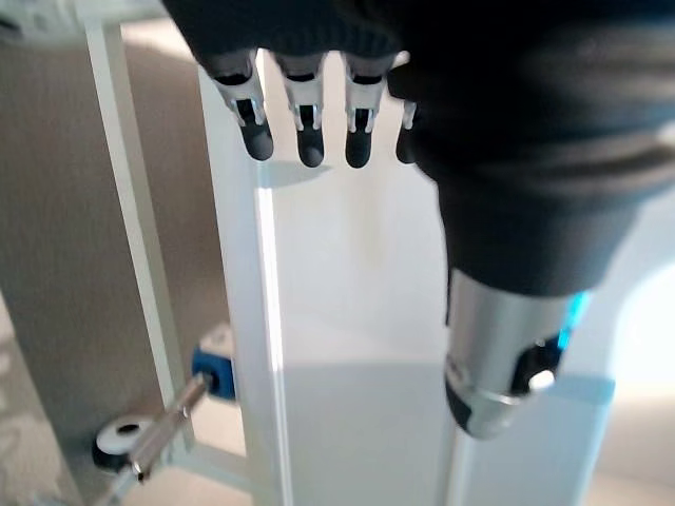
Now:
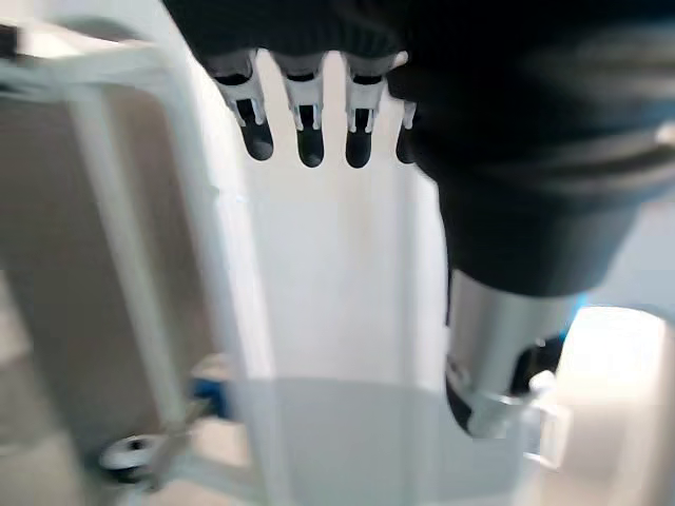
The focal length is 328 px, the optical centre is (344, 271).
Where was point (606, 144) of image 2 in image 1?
on the gripper
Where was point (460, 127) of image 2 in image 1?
on the gripper
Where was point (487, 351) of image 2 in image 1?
on the gripper
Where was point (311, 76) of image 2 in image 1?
on the gripper
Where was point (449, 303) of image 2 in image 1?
on the gripper
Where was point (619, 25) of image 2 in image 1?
on the gripper
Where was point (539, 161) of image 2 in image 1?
on the gripper
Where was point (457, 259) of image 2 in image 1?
on the gripper
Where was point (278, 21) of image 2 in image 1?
on the gripper
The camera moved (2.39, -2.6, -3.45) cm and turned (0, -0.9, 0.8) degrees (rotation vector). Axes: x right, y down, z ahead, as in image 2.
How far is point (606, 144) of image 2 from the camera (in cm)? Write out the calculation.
In image 1: it moves with the camera, so can't triangulate
Estimated depth ≈ 4.6 cm
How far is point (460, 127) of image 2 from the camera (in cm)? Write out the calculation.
In image 1: it moves with the camera, so can't triangulate
Estimated depth ≈ 5.3 cm
